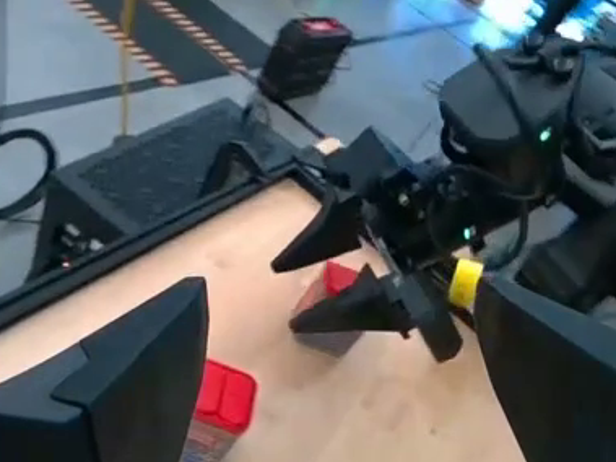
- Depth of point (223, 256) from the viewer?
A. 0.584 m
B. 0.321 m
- A
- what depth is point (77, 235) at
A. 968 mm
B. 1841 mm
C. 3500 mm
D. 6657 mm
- A
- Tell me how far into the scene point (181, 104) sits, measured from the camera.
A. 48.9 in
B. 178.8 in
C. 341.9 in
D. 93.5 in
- D
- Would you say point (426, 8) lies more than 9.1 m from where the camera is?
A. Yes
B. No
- B
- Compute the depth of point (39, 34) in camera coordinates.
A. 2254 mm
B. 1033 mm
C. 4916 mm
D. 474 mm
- A
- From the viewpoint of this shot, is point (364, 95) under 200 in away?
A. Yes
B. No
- A
